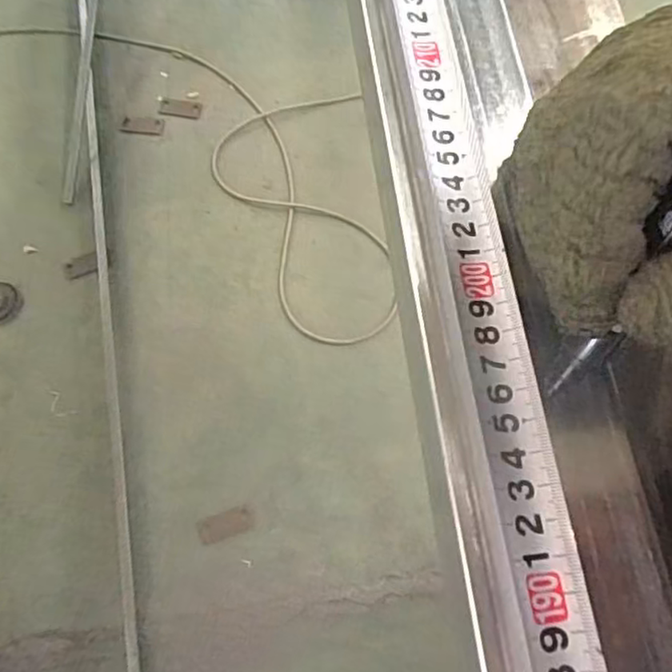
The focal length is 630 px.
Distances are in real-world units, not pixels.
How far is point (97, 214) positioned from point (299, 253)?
40.8cm

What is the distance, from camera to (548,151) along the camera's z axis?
0.165 m

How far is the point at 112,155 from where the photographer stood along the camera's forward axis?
1.296 metres

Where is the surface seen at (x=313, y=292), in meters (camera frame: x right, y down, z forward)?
(-0.043, -0.083, 1.193)

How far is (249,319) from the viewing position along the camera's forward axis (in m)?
1.163

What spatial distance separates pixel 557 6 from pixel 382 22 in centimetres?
15.6

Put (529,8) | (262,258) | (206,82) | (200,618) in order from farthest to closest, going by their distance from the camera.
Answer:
1. (206,82)
2. (262,258)
3. (200,618)
4. (529,8)

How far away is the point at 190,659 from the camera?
3.136ft

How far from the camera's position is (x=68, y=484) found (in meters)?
1.056

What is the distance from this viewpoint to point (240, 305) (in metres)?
1.175

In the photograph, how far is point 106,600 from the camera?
98.6cm

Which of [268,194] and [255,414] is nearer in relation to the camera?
[255,414]

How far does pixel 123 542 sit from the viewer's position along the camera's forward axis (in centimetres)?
101.8

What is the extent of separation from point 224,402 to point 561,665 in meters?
0.979

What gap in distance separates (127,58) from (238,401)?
81.6cm

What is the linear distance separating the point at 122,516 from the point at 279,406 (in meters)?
0.317

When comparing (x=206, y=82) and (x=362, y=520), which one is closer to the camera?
(x=362, y=520)

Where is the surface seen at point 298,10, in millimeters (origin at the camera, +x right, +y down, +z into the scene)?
(-88, -749, 1443)

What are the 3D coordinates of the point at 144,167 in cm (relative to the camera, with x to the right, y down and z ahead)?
(-39.5, -34.7, 129.0)

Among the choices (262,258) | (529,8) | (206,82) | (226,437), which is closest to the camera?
(529,8)

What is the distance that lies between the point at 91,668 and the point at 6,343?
1.893ft

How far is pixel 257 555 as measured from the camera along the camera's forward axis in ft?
3.348
